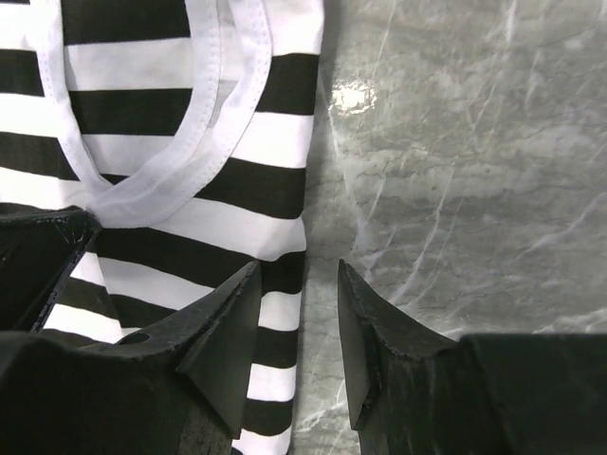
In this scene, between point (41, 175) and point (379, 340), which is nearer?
point (379, 340)

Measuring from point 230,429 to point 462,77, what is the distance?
13.0 centimetres

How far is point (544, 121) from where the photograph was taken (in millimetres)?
122

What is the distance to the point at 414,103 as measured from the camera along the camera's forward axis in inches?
5.18

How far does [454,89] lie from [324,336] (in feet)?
0.383

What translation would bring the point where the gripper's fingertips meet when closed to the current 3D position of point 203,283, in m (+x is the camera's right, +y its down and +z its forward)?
(-0.044, 0.008, 0.020)

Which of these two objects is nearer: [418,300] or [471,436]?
[471,436]

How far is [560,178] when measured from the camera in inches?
4.94

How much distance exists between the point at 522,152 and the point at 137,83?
0.154 metres

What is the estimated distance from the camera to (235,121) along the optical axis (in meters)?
0.142

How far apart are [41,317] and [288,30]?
14.4 cm

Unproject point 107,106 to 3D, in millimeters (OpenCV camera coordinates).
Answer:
(-92, -54, 167)

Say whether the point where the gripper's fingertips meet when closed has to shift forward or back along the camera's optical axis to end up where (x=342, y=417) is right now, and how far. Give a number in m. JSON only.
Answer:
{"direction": "forward", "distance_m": 0.035}

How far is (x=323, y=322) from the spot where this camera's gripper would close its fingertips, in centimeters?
3.5

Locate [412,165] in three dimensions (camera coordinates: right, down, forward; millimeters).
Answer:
(38, -22, 138)

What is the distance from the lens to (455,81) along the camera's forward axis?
126 mm

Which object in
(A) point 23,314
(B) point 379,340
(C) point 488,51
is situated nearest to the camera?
(B) point 379,340

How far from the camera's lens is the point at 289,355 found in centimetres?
17.0

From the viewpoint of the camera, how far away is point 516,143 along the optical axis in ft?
0.414

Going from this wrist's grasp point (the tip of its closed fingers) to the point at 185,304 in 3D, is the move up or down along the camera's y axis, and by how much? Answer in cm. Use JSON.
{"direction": "down", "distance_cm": 1.9}

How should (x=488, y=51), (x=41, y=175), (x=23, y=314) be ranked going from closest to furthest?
(x=488, y=51) → (x=23, y=314) → (x=41, y=175)

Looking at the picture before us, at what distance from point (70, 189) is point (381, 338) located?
0.580ft

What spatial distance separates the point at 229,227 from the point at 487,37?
0.116 metres

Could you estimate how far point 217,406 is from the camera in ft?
0.277

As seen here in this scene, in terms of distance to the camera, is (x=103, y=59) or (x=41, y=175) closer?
(x=103, y=59)

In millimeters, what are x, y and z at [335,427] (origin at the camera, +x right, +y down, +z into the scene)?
(12, 103, 188)

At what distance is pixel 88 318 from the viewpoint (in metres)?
0.211
